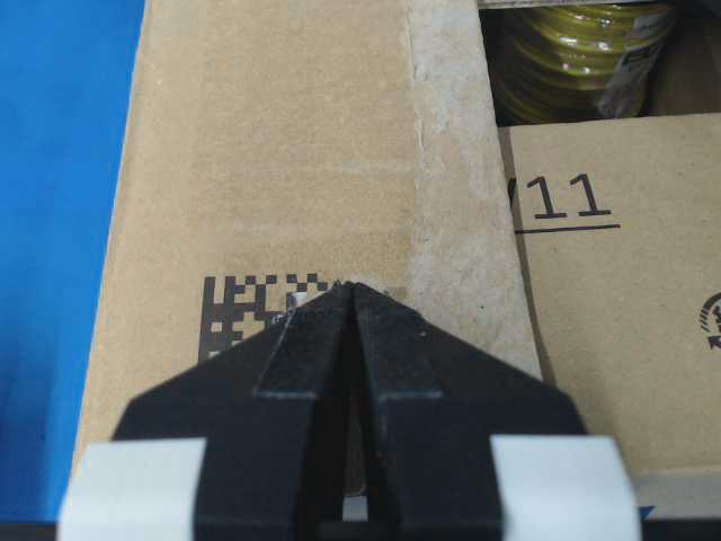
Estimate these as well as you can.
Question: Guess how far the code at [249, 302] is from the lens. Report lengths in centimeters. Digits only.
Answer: 16.4

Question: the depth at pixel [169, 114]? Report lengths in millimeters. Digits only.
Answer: 193

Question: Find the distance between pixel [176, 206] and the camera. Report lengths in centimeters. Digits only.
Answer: 17.9

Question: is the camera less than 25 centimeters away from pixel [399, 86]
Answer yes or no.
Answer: Yes

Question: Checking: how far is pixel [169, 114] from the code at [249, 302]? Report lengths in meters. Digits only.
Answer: 0.062

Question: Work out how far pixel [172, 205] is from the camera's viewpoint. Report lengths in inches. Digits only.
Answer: 7.1

